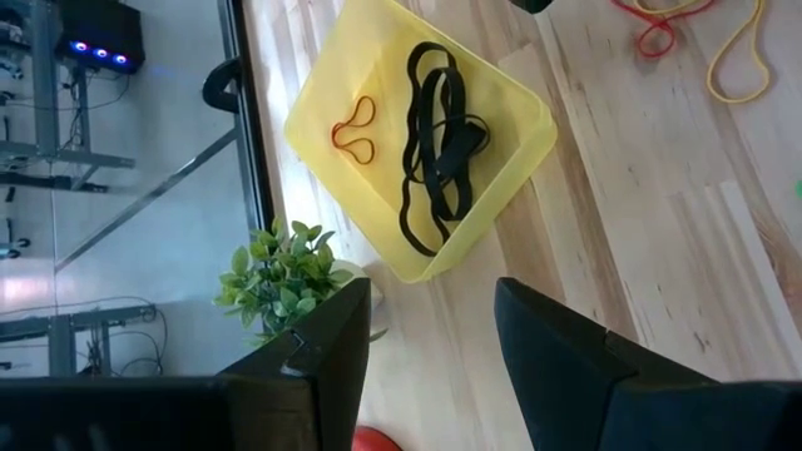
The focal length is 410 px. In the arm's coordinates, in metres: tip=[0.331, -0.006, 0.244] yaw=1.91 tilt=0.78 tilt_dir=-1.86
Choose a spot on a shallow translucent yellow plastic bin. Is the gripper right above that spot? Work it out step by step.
Shallow translucent yellow plastic bin: at (360, 64)
Going straight down, the gripper lands at: (629, 275)
Error right in the picture ≈ -0.257 m
Error up in the picture ≈ 0.235 m
Picture right, in the arm's axes = (cos(yaw), sin(yaw)) = (cos(1.91), sin(1.91)) = (-0.333, 0.943)
Picture up, in the arm's axes = (-sin(yaw), cos(yaw)) = (-0.943, -0.333)
Move = error right · picture right + error up · picture up = -0.257 · (-0.333, 0.943) + 0.235 · (-0.943, -0.333) = (-0.136, -0.321) m
Target = tip + move = (0.331, -0.006) + (-0.136, -0.321) = (0.195, -0.327) m
Distance to move = √((-0.136)² + (-0.321)²) = 0.349 m
Lined up (within 0.02 m)? 0.349 ≥ 0.02, so no
